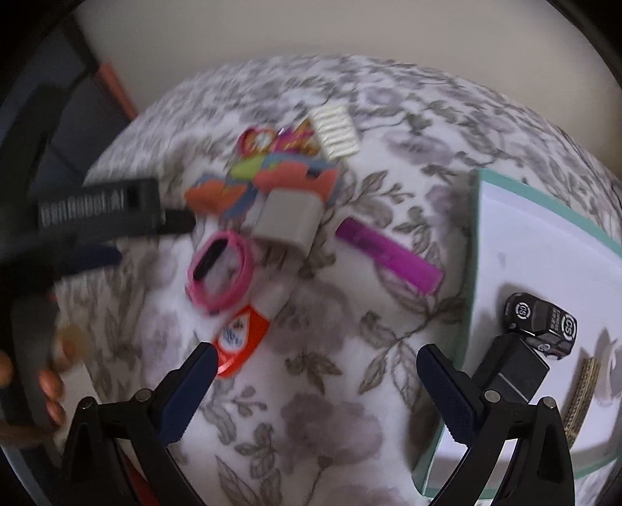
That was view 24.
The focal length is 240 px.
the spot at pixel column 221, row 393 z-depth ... 5.8 in
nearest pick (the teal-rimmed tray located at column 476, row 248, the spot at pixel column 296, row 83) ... the teal-rimmed tray located at column 476, row 248
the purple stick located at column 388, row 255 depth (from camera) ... 6.2 in
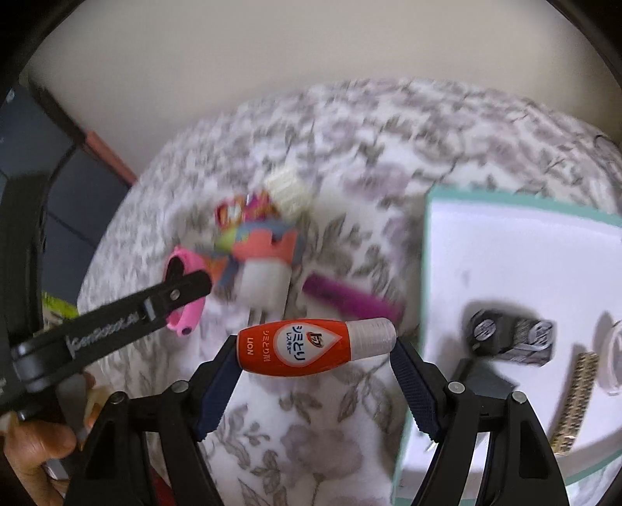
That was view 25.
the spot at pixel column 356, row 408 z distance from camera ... 6.0 in
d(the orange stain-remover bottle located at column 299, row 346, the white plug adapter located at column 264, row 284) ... 4.1 in
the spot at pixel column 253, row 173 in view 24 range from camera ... 7.6 in
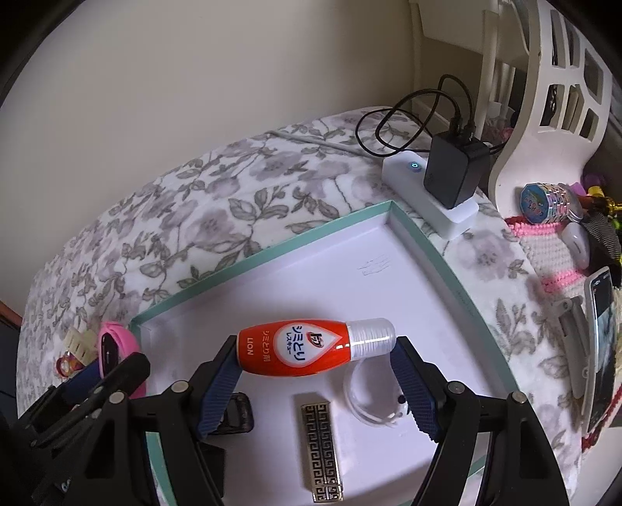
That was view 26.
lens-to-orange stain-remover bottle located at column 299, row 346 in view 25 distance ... 3.9 in
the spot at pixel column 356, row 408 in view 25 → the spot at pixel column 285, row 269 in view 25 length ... 5.0 in
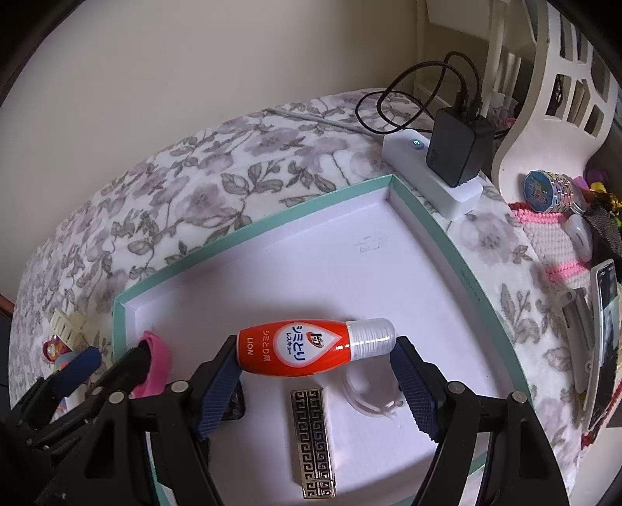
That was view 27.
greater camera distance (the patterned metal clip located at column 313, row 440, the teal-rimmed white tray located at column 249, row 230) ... the teal-rimmed white tray
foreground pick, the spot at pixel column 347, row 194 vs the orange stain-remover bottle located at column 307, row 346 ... the orange stain-remover bottle located at column 307, row 346
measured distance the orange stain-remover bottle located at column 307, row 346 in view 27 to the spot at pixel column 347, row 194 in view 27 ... 5.5 in
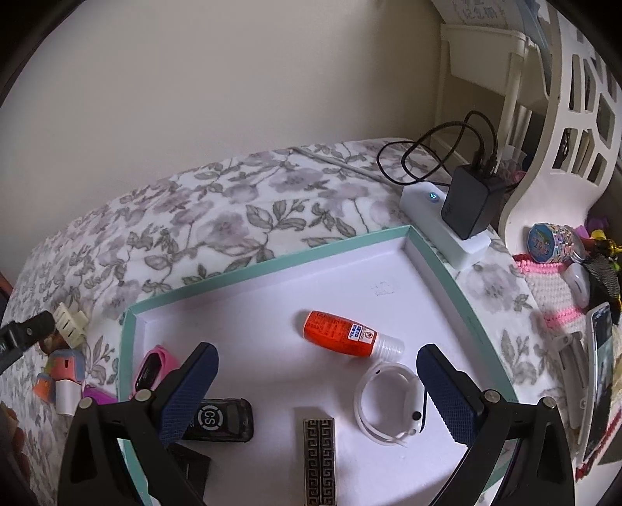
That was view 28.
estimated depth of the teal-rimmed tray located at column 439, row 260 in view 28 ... 7.4 in
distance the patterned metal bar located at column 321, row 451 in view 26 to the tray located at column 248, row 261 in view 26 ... 6.4 in
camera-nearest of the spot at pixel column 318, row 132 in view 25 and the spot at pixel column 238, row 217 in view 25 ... the spot at pixel column 238, row 217 in view 25
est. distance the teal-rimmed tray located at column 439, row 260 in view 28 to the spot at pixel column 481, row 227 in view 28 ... 2.7 in
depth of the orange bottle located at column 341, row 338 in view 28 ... 6.5 in
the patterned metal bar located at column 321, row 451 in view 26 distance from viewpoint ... 5.2 in
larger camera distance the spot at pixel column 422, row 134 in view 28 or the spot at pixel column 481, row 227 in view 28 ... the spot at pixel column 422, row 134 in view 28
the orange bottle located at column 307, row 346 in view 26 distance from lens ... 4.0 in
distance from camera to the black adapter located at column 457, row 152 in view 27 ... 5.9 in
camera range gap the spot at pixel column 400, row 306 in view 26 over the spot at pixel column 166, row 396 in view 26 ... 5.0 in
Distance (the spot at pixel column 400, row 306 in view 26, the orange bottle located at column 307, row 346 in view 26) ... 4.5 in
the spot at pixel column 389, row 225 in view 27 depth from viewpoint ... 8.0 in
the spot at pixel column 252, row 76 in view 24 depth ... 14.3 in
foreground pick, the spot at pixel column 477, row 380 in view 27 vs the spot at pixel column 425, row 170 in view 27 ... the spot at pixel column 477, row 380 in view 27
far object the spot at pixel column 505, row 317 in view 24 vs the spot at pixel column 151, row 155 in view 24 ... the spot at pixel column 151, row 155 in view 24
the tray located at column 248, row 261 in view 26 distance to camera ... 8.0 in
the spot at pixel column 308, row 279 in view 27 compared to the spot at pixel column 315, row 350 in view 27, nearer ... the spot at pixel column 315, row 350 in view 27
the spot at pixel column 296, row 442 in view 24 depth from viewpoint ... 5.0 in
